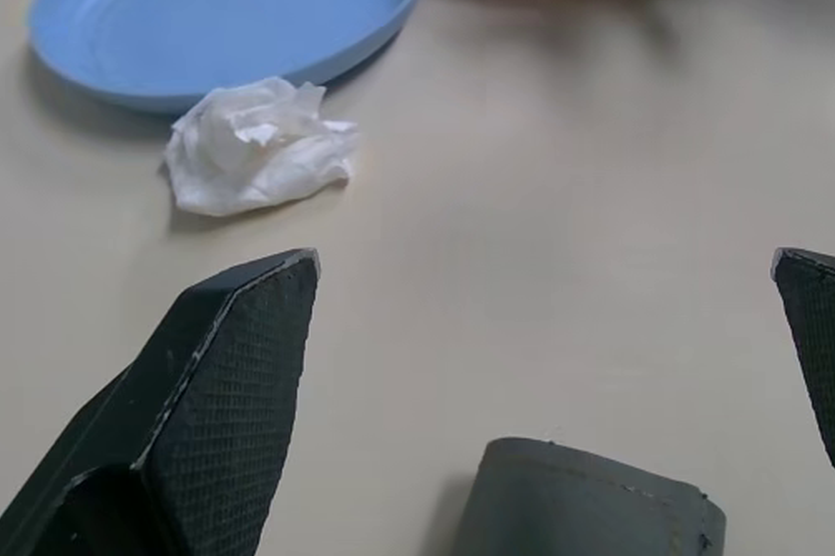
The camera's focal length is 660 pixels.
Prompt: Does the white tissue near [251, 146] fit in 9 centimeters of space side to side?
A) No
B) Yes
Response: B)

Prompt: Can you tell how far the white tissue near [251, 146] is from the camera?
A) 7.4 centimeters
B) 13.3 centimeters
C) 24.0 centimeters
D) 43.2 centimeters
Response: C)

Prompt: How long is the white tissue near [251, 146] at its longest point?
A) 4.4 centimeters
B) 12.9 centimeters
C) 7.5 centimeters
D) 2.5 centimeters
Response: C)

